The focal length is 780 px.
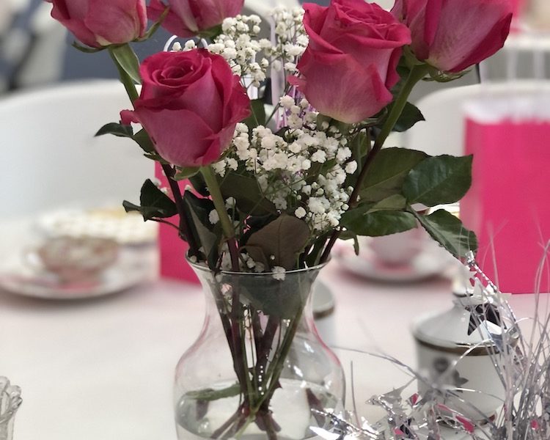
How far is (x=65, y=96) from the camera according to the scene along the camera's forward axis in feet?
6.12

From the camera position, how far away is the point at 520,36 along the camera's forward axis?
2.34 m

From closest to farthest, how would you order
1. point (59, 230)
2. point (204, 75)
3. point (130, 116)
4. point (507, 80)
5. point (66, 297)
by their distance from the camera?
point (204, 75) → point (130, 116) → point (66, 297) → point (59, 230) → point (507, 80)

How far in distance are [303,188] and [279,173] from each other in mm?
17

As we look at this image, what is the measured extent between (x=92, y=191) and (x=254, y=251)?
1590 millimetres

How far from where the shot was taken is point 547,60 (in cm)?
224

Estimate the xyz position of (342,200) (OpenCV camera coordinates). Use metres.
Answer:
(0.04, -0.01, 0.47)

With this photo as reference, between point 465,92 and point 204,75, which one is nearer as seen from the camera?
point 204,75

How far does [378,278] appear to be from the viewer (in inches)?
42.3

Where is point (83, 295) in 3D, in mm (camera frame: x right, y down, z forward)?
(-250, 98, 1016)

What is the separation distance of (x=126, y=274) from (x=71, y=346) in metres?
0.20

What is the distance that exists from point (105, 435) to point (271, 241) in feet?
1.07

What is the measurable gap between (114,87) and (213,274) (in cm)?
144

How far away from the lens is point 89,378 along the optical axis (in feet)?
2.71

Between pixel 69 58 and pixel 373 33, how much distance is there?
2507 millimetres

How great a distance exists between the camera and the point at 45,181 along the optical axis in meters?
1.99

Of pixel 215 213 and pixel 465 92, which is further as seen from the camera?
pixel 465 92

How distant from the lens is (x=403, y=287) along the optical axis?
1063 mm

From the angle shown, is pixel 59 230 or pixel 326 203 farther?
pixel 59 230

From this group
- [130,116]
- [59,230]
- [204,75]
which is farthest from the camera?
[59,230]

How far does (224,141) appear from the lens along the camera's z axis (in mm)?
424

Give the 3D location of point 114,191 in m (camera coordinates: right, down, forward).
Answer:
(-0.41, -0.07, 2.00)

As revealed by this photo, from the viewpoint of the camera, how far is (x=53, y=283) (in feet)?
3.45
